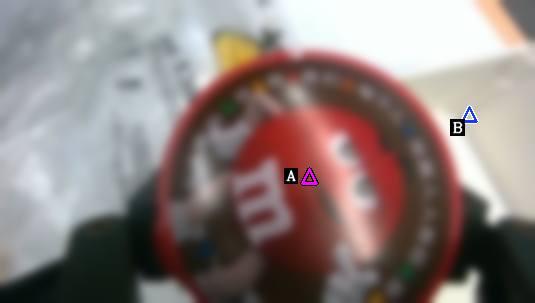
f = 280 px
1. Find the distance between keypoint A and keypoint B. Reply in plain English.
In the real scene, keypoint A and keypoint B are separated by 27.5 centimeters, point to point.
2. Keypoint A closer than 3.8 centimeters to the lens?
No
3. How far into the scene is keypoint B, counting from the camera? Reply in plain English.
Keypoint B sits 25.4 centimeters from the camera.
